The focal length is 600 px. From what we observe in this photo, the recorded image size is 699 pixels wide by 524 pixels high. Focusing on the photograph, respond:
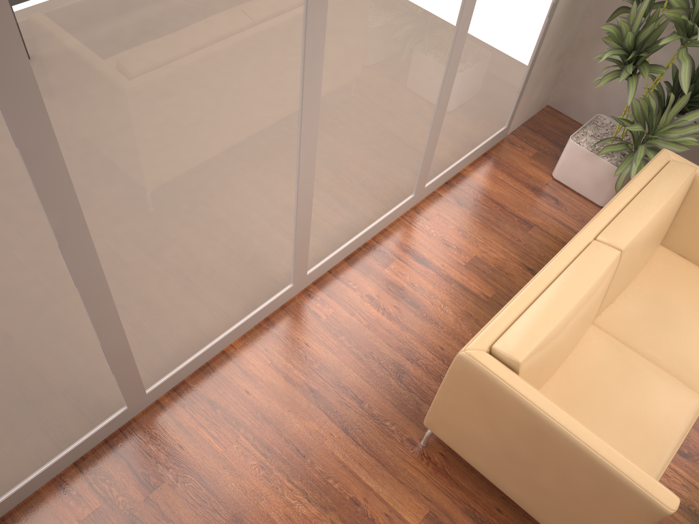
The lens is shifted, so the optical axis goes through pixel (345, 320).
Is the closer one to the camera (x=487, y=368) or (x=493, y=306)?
(x=487, y=368)

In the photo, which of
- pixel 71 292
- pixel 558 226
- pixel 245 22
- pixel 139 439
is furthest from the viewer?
pixel 558 226

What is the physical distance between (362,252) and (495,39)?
52.2 inches

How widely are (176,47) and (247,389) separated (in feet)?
5.40

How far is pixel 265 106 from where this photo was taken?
2119 millimetres

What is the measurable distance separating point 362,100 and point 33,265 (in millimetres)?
1484

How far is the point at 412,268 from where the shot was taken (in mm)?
3463

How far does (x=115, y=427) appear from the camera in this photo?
2.68 meters

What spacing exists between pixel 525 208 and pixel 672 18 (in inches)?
51.1

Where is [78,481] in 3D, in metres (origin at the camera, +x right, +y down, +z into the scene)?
(-1.14, 0.69, 2.58)

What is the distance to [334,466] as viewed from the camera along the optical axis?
273cm

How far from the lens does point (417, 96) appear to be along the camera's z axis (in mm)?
2911

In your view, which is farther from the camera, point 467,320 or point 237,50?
point 467,320

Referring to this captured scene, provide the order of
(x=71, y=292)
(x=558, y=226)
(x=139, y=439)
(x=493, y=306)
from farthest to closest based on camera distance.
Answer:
(x=558, y=226) → (x=493, y=306) → (x=139, y=439) → (x=71, y=292)

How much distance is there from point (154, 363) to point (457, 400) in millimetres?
1295

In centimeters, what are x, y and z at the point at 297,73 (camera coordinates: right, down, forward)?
(-17, -88, 214)

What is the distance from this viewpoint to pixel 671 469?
2891 millimetres

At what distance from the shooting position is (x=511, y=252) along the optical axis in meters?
3.62

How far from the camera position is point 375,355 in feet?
10.2

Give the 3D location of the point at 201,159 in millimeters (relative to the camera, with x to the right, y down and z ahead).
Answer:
(-486, -544, 2042)

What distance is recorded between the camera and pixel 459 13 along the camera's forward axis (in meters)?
2.72

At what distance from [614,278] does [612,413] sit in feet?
1.94
